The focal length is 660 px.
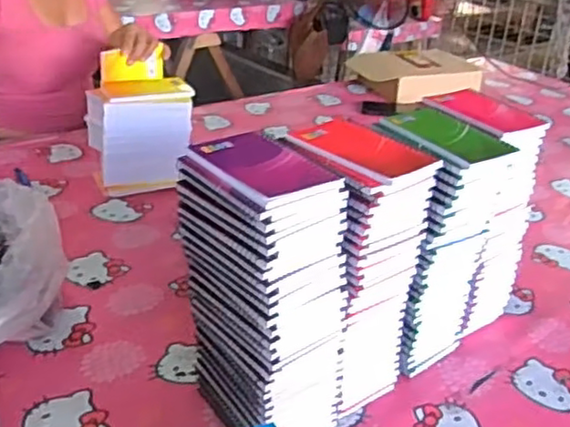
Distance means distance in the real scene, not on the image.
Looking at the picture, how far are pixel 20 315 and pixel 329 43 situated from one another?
2.304 m

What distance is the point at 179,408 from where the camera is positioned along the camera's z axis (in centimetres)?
73.2

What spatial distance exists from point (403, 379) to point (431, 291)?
0.387 ft

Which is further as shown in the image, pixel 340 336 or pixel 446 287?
pixel 446 287

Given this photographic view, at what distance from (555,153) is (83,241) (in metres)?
0.998

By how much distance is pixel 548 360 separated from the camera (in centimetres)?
80.6

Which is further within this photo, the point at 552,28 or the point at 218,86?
the point at 218,86

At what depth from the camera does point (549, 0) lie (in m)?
2.027

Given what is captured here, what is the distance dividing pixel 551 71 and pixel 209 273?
179.1 cm

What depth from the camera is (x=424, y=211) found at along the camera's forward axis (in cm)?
64.8

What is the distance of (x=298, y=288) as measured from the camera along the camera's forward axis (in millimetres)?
586

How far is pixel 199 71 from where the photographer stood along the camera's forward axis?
282.2 centimetres

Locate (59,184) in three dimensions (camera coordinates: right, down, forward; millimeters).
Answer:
(-384, -54, 1190)

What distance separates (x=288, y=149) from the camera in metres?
0.618

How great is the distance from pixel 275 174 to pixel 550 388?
45.2cm

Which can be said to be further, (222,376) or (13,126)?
(13,126)

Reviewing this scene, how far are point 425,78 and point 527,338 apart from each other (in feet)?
2.987

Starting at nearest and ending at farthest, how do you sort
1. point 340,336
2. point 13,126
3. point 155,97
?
1. point 340,336
2. point 155,97
3. point 13,126

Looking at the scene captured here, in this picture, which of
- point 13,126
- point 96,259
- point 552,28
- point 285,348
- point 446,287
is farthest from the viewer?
point 552,28

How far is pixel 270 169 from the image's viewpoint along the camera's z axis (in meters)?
0.571

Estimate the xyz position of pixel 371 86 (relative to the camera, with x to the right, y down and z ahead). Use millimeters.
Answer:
(230, -337, 1704)

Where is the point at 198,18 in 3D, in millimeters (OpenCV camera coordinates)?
(-341, -776, 2601)

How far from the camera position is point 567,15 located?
1950 mm
